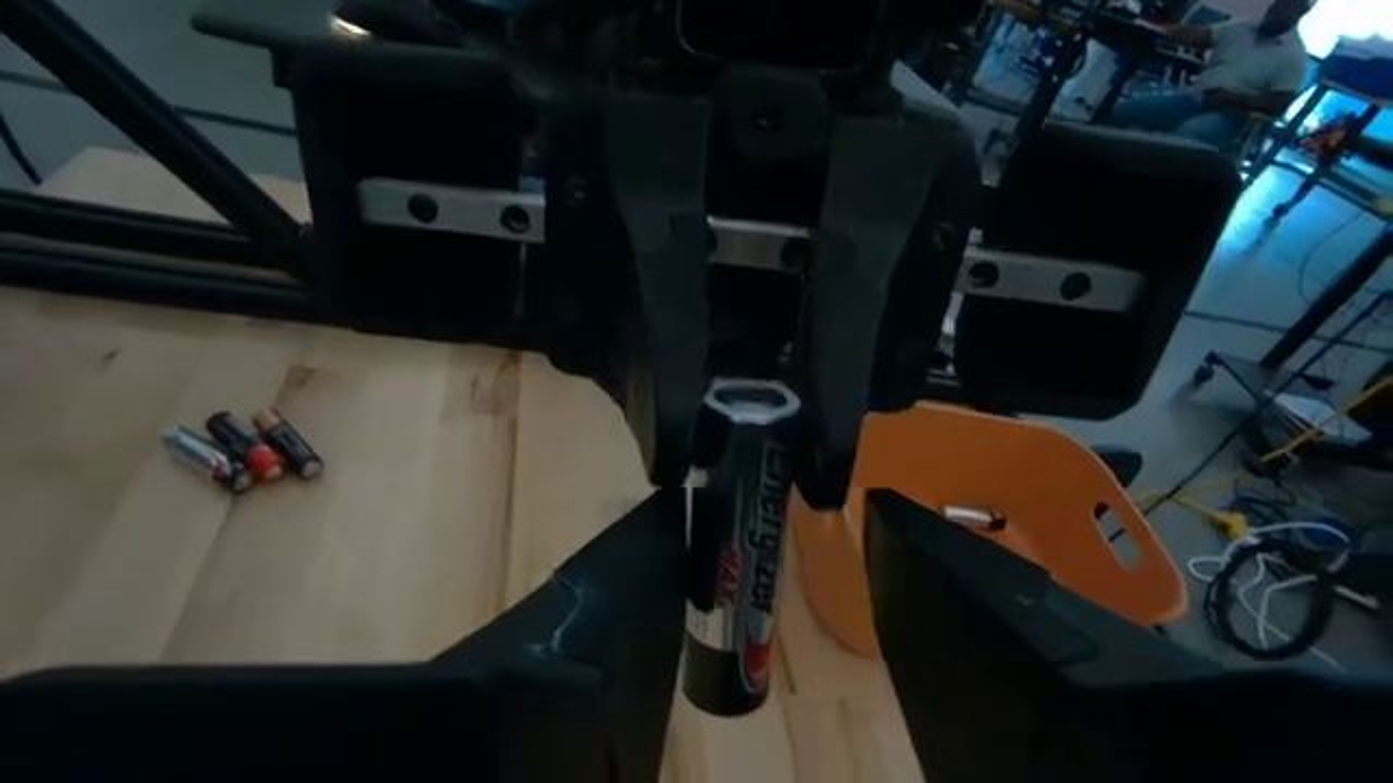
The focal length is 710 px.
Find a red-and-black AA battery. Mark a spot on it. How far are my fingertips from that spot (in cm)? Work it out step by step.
Where the fingertips would meet: pixel (769, 517), depth ≈ 10.9 cm
Red-and-black AA battery: pixel (736, 627), depth ≈ 9.5 cm
Ahead = object depth − fingertip depth = 9.5 − 10.9 = -1.4 cm
Right of the fingertips ≈ -0.6 cm
Down from the fingertips ≈ 1.3 cm
Total distance = √(ahead² + right² + down²) = √((-1.4)² + (-0.6)² + 1.3²) = 2.0 cm
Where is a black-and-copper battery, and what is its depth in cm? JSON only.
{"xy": [190, 446], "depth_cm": 35.4}
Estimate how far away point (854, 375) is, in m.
0.100
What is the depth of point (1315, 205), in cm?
394.3
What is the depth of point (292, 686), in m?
0.035
